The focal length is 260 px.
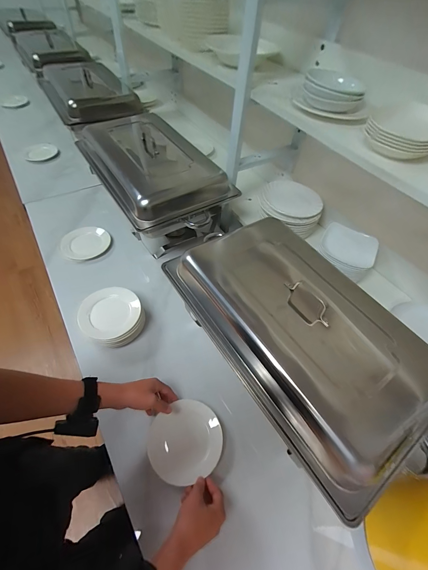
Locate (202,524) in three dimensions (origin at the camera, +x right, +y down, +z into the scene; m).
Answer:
(-0.019, 0.384, 0.413)

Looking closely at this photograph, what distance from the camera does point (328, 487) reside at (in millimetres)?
371

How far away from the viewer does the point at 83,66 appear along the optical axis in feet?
4.710

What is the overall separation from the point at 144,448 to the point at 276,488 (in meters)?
0.288

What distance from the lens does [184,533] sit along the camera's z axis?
1.301ft

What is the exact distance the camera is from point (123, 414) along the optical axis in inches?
23.12

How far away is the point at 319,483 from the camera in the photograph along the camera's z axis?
38.3 cm

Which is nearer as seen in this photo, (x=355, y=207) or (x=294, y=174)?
(x=355, y=207)

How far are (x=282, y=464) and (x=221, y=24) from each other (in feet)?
3.938

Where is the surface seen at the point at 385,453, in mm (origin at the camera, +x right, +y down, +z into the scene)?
(247, 243, 370)

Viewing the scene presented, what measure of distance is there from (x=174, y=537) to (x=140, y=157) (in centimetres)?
124.8

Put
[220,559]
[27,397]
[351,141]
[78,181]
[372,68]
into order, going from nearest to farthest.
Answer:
1. [27,397]
2. [220,559]
3. [351,141]
4. [372,68]
5. [78,181]

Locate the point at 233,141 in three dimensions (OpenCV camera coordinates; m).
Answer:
(0.059, -0.436, 0.779)

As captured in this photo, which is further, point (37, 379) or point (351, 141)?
point (351, 141)

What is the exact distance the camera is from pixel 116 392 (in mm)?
489

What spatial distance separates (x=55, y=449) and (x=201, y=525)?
0.438 meters

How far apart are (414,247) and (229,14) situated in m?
0.885

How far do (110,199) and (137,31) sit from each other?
0.731 meters

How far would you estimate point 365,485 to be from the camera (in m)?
0.346

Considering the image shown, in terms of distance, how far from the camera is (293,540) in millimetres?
499

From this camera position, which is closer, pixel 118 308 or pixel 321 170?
pixel 118 308

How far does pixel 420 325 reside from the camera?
2.088 ft

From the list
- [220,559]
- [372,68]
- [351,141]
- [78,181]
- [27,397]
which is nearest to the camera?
[27,397]
